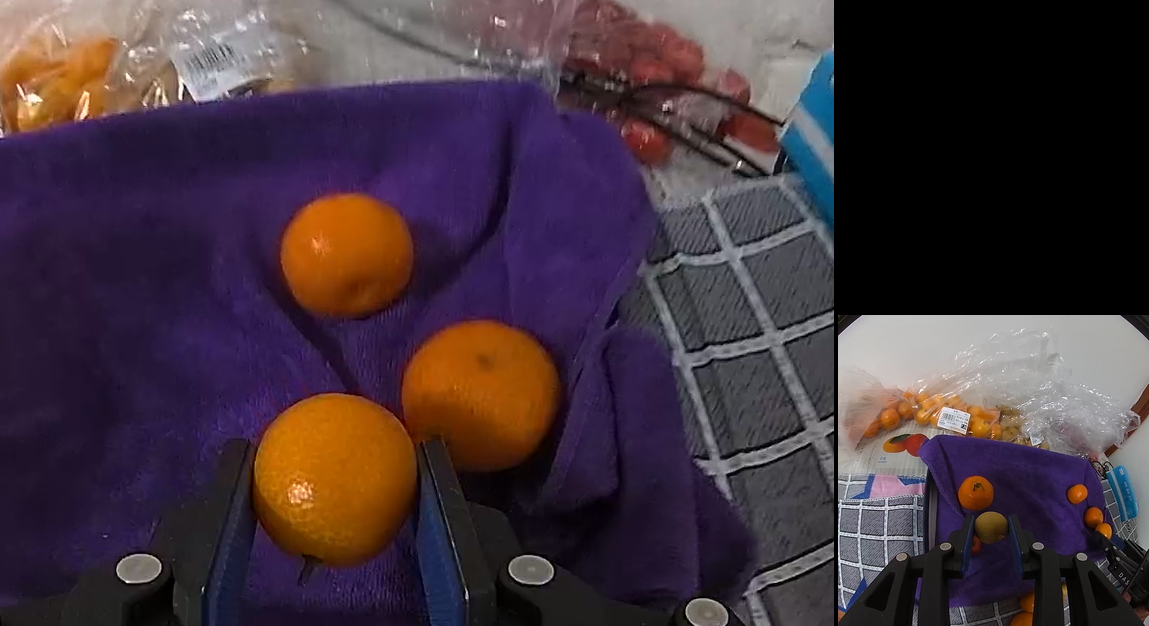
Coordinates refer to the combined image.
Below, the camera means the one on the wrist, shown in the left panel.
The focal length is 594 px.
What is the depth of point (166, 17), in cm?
24.5
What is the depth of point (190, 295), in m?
0.21
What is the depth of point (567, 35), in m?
0.22
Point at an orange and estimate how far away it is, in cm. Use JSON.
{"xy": [336, 477], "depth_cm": 9.8}
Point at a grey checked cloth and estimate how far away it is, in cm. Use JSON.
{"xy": [804, 422], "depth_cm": 14.4}
